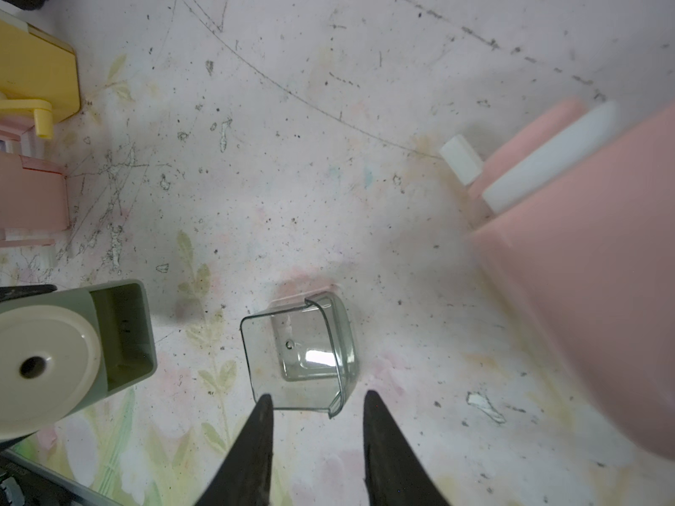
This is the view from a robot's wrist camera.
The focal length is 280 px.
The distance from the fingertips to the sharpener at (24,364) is 127 mm.
